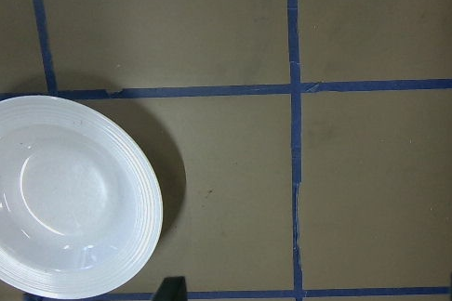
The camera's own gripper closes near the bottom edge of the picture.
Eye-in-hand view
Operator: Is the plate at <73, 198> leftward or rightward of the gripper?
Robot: left
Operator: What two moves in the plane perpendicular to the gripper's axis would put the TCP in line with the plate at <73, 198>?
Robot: 23.6 centimetres left, 4.4 centimetres down
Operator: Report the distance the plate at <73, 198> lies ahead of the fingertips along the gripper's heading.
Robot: 29.5 centimetres
